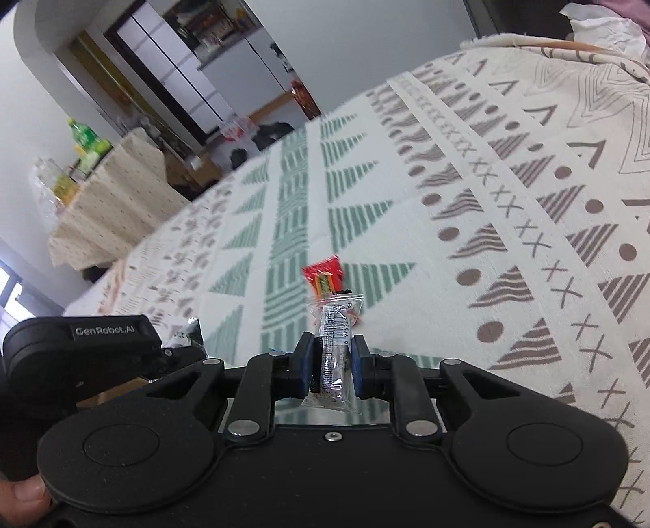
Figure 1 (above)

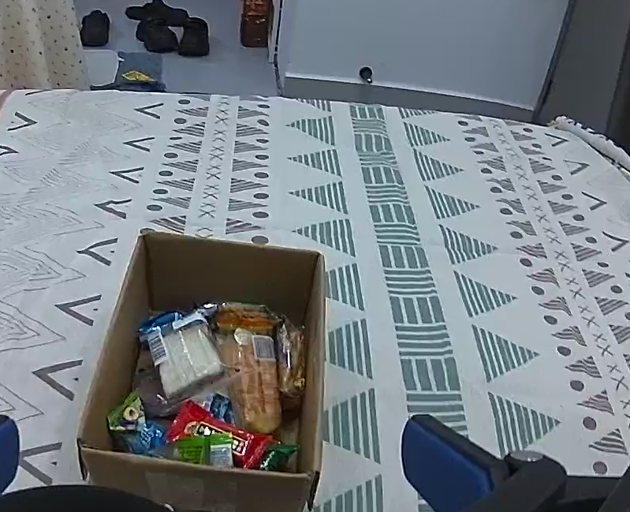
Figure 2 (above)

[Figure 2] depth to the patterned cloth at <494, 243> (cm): 68
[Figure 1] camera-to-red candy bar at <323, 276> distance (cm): 25
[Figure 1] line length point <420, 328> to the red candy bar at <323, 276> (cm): 9
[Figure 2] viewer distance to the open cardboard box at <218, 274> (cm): 48
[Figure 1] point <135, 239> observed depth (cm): 82
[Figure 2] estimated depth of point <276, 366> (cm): 44
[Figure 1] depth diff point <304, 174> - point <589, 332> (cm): 28
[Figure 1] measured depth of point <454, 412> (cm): 7
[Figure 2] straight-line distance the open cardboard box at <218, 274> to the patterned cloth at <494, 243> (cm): 36
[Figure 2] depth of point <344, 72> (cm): 184
